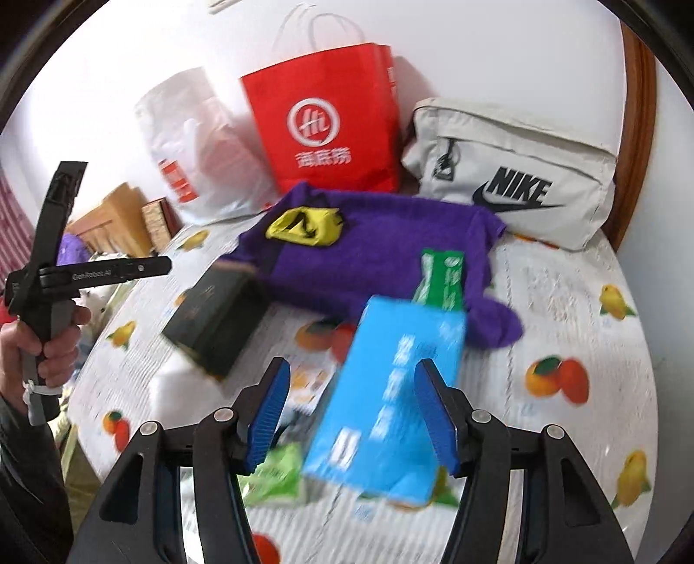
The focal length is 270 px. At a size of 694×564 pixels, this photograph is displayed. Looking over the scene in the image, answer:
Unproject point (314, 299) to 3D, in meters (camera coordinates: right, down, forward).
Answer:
(-0.041, 0.005, 0.288)

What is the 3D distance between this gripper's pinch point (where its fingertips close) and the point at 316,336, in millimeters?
164

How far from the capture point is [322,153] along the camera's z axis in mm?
397

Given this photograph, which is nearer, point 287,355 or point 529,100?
point 287,355

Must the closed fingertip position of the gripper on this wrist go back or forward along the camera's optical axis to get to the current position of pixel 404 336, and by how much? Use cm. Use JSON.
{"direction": "forward", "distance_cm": 7.3}

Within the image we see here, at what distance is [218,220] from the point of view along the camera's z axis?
0.48m

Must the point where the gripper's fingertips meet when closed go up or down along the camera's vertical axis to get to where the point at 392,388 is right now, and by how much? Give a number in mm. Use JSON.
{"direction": "down", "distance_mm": 28}

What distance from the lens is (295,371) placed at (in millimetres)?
263

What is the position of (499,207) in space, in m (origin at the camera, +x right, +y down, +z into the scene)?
(0.205, -0.122, 0.318)

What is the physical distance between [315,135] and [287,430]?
41.2 cm

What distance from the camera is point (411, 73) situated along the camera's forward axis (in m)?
0.34

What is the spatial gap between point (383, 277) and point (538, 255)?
0.23 meters

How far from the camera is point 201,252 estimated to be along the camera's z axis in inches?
17.63

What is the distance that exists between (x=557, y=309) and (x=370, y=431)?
26.1cm

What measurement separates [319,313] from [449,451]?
248 mm

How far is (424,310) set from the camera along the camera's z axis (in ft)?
0.70

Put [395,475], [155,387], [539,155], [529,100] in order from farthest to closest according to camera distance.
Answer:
[529,100]
[539,155]
[155,387]
[395,475]

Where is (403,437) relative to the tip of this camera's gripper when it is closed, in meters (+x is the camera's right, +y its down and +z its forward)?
(0.031, 0.055, 0.023)

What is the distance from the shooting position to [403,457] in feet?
0.47

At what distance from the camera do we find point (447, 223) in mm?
360

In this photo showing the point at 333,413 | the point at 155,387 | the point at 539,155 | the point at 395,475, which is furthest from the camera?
the point at 539,155

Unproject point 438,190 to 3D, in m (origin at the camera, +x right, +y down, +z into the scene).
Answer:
(0.126, -0.155, 0.359)

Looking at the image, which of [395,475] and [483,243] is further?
[483,243]

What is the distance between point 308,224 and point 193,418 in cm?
30.1

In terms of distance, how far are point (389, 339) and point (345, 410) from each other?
2.53 inches

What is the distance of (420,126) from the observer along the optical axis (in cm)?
33.0

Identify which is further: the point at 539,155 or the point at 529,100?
the point at 529,100
